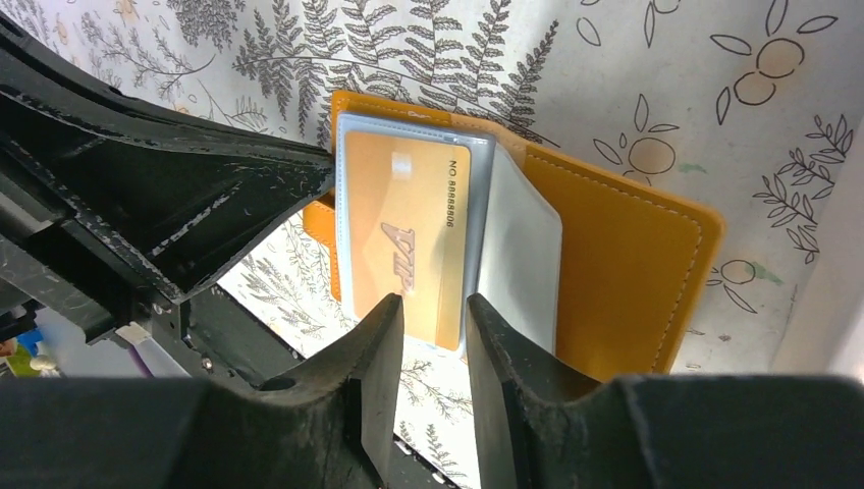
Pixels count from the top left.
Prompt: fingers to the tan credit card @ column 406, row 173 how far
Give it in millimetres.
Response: Around 49mm to the tan credit card @ column 406, row 173.

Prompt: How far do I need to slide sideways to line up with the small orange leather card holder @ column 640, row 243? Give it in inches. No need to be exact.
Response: Something like 2in to the right.

